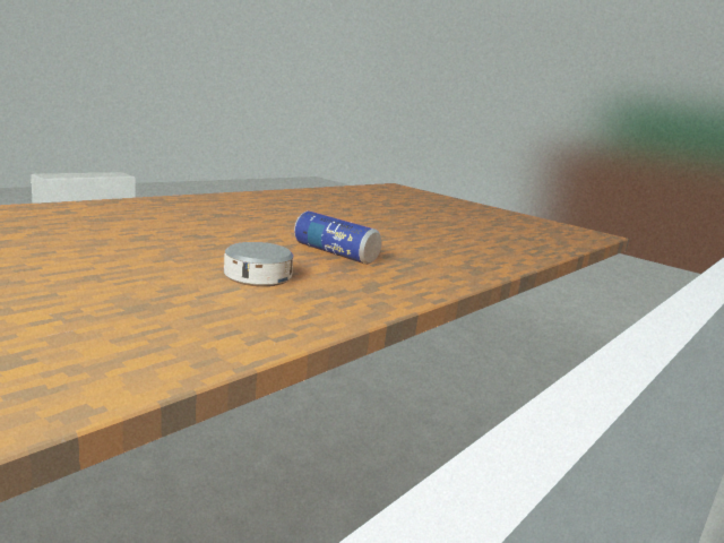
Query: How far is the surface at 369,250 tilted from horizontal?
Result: 90 deg
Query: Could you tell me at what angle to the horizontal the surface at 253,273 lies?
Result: 90 deg
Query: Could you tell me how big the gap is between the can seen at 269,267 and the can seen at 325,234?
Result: 105 millimetres
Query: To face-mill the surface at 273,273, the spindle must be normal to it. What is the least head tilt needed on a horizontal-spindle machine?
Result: 0 deg
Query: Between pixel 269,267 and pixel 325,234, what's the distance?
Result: 176 millimetres
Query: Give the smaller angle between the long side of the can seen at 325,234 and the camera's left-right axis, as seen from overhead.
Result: 36 deg
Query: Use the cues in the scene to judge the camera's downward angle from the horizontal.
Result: 17 deg
